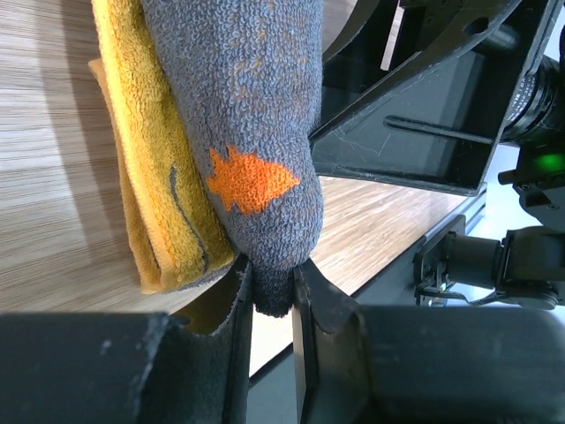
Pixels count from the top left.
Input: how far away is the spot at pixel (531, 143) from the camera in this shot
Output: approximately 8.6 in
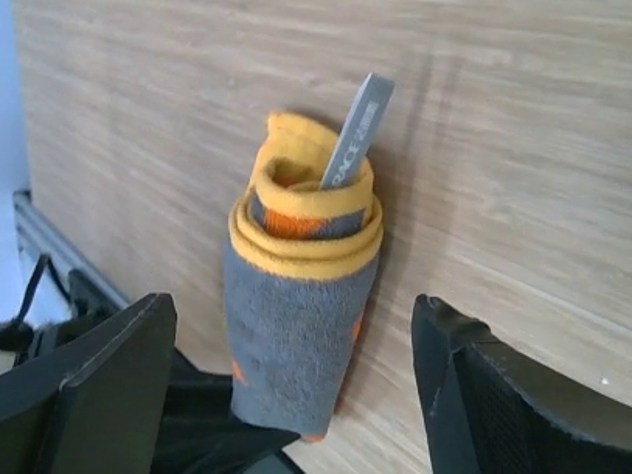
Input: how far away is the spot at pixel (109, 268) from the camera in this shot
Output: approximately 20.8 in
